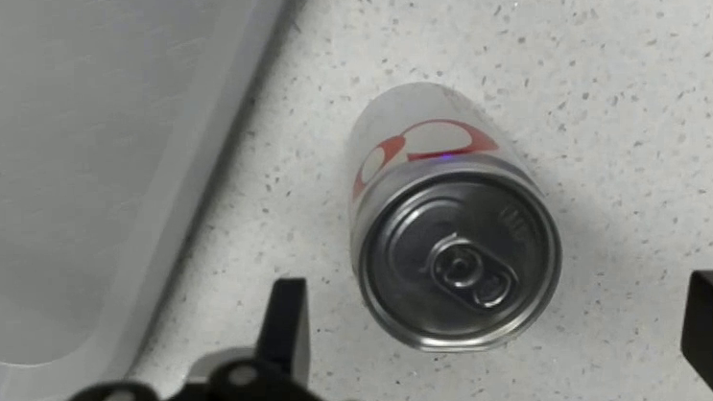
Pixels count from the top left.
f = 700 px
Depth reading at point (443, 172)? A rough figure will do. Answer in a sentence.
The depth is 172 millimetres.
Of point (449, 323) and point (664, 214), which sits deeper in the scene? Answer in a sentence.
I think point (664, 214).
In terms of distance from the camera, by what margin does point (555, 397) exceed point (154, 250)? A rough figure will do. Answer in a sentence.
That's about 53 millimetres.
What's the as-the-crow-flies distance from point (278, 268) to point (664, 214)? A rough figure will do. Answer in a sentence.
It comes to 164 millimetres.
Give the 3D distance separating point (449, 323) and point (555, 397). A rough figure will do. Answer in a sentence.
The distance is about 165 millimetres.
